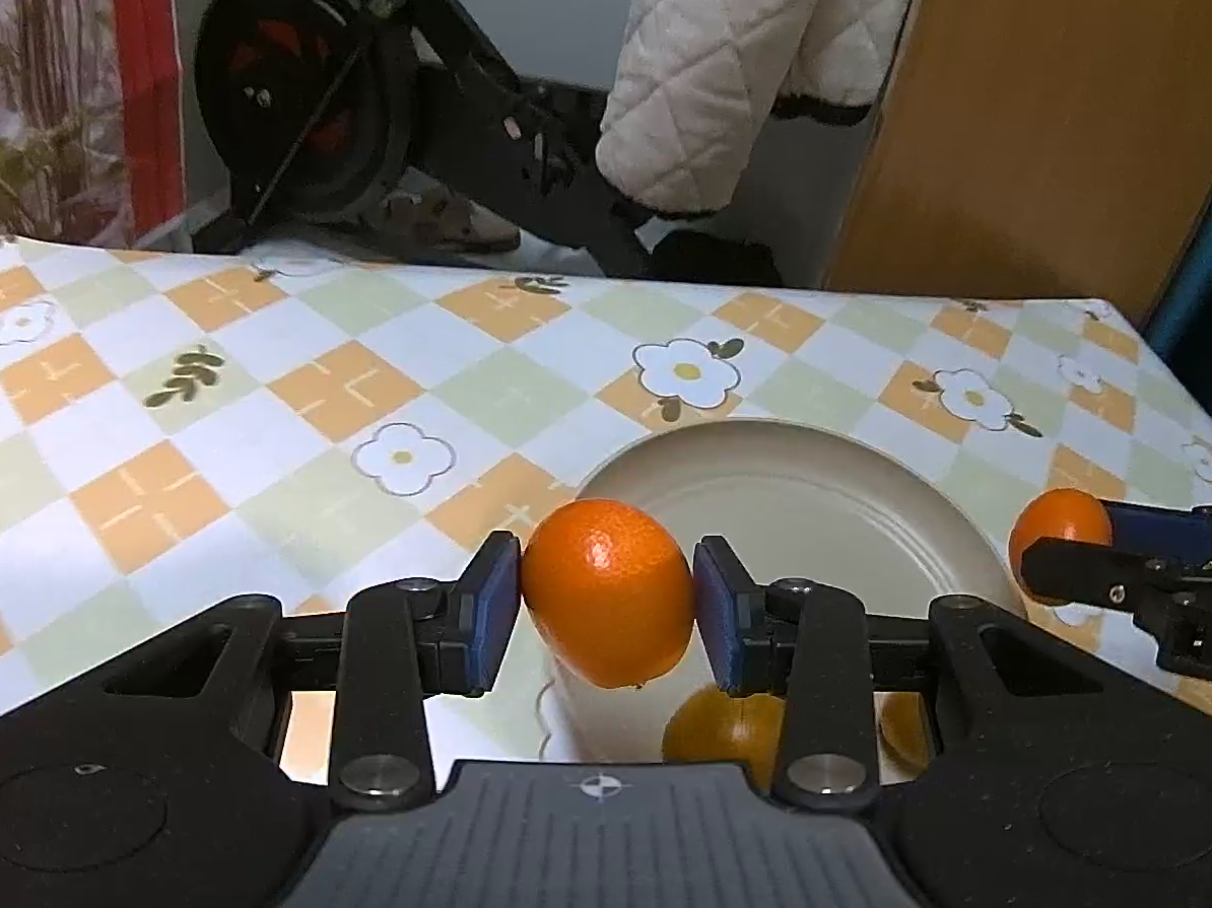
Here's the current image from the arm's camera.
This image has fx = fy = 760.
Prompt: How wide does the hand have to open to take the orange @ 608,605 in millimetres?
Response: 33

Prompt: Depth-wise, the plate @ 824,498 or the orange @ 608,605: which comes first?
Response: orange

